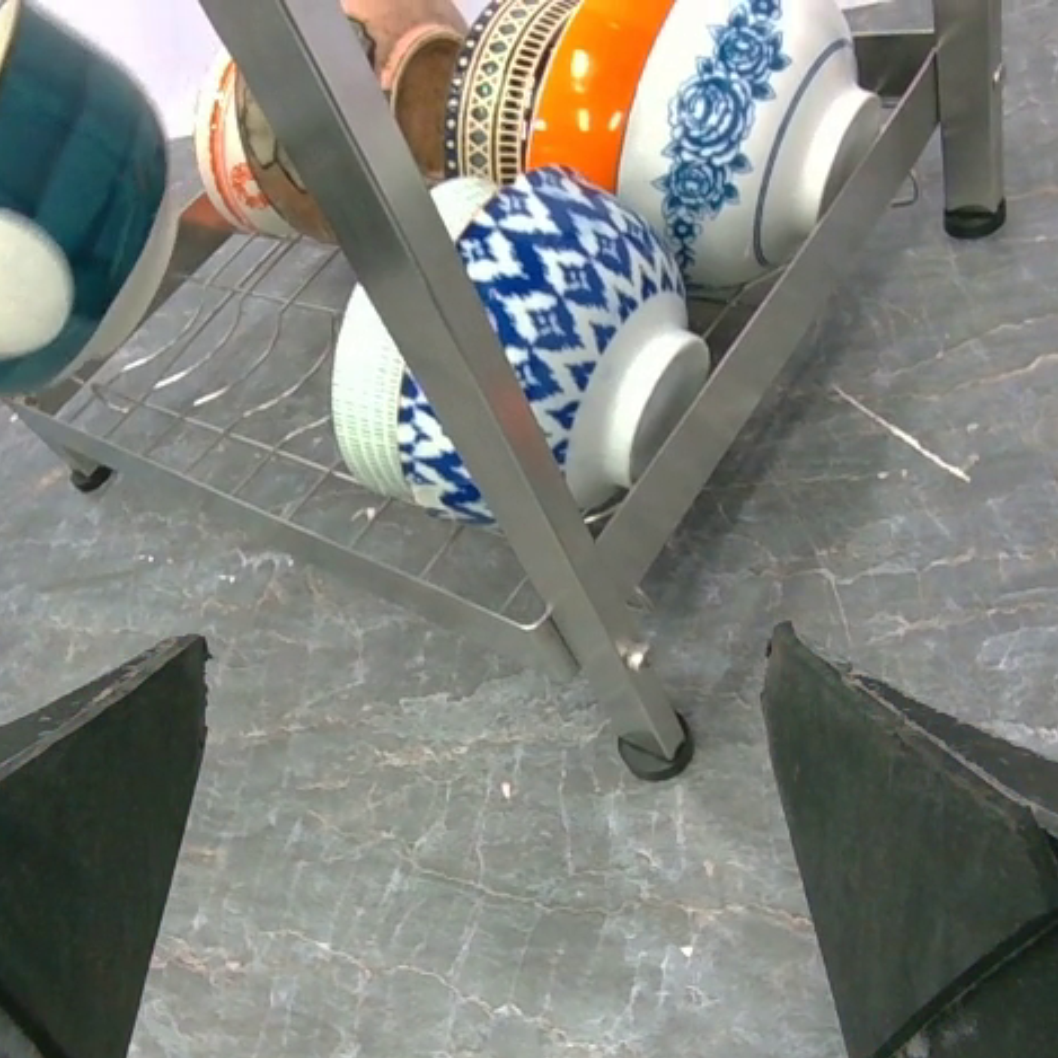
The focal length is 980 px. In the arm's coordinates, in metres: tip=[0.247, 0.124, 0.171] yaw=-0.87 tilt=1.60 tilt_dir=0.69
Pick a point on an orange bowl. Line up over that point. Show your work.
Orange bowl: at (594, 68)
Going straight down, the gripper lands at: (720, 973)
Offset right in the picture: about 0.026 m (as if seen from straight overhead; perspective puts the point's pixel left of the landing spot)
Offset up in the picture: about 0.239 m
Picture right, in the arm's axes = (cos(yaw), sin(yaw)) = (cos(-0.87), sin(-0.87)) = (0.645, -0.764)
Picture up, in the arm's axes = (-sin(yaw), cos(yaw)) = (0.764, 0.645)
Move = offset right * picture right + offset up * picture up = 0.026 * (0.645, -0.764) + 0.239 * (0.764, 0.645) = (0.199, 0.134) m
New position = tip + move = (0.247, 0.124) + (0.199, 0.134) = (0.446, 0.258) m
Length of the move = sqrt(0.199^2 + 0.134^2) = 0.240 m
Lined up already (within 0.02 m)? 0.240 >= 0.02, so no
